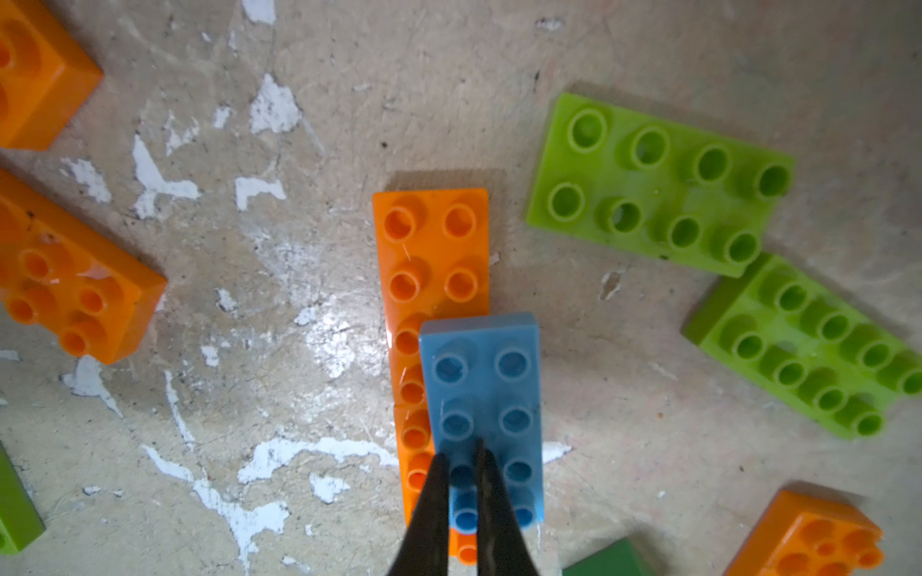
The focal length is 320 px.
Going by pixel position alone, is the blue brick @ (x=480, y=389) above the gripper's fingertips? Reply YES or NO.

YES.

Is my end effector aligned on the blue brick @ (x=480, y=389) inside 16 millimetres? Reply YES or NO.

NO.

